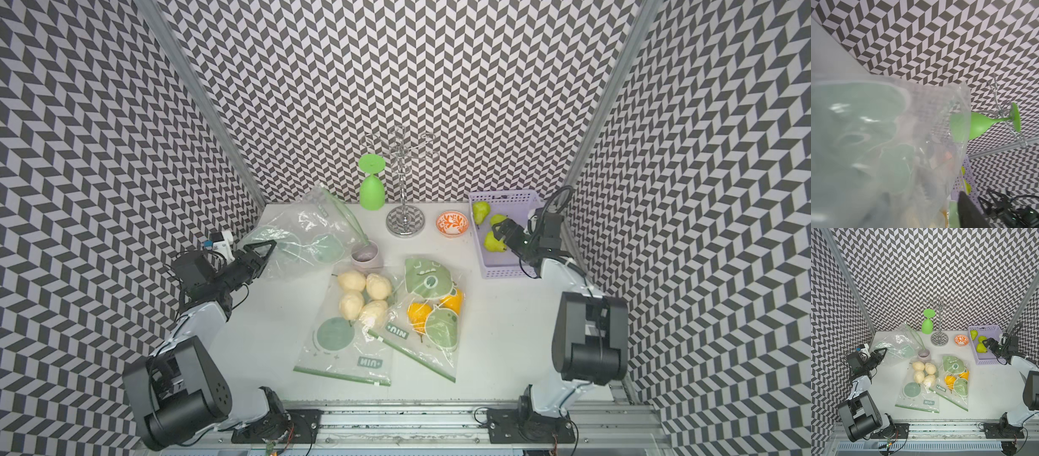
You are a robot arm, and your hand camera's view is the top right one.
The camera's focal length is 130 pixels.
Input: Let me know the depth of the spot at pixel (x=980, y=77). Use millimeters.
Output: 478 mm.
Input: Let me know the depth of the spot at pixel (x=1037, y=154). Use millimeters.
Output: 823 mm.
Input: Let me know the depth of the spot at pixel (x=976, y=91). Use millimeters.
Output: 529 mm.
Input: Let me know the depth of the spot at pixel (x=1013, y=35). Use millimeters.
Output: 381 mm.
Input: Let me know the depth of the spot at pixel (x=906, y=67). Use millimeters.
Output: 424 mm.
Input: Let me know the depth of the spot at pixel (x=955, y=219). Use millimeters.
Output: 365 mm.
